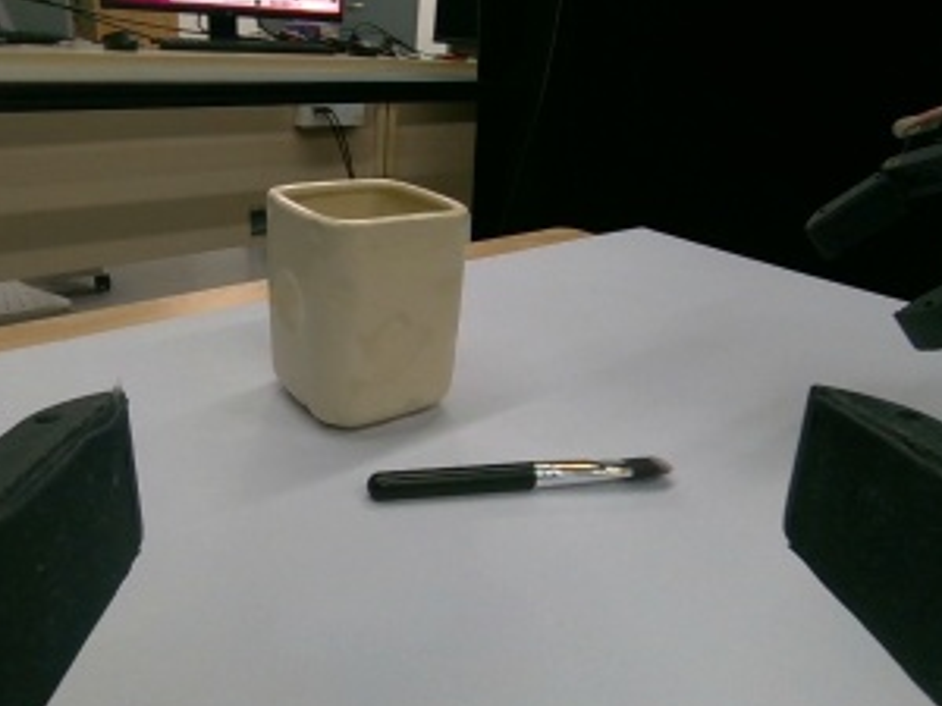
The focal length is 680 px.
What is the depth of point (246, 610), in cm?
23.7
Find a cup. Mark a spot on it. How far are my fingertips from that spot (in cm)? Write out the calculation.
Where the fingertips would meet: pixel (448, 417), depth ≈ 11.4 cm
Cup: pixel (368, 236), depth ≈ 29.7 cm
Forward = object depth - fingertip depth = 29.7 - 11.4 = 18.3 cm
Right of the fingertips ≈ -1.9 cm
Down from the fingertips ≈ -6.6 cm
Straight-line distance = √(forward² + right² + down²) = √(18.3² + (-1.9)² + (-6.6)²) = 19.5 cm
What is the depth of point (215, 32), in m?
1.82
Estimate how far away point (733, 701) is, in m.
0.21
